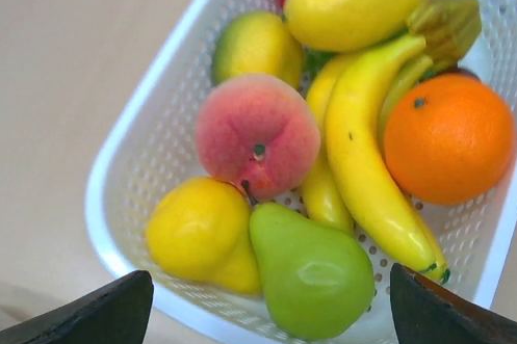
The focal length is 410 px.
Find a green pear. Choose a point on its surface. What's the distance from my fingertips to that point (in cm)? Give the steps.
Where the fingertips would meet: pixel (269, 277), depth ≈ 14.9 cm
Green pear: pixel (308, 268), depth ≈ 22.7 cm
Forward = object depth − fingertip depth = 22.7 − 14.9 = 7.8 cm
Right of the fingertips ≈ 1.9 cm
Down from the fingertips ≈ 0.5 cm
Total distance = √(forward² + right² + down²) = √(7.8² + 1.9² + 0.5²) = 8.0 cm
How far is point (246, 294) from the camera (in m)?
0.272
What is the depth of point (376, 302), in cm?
29.3
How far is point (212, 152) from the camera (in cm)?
25.5
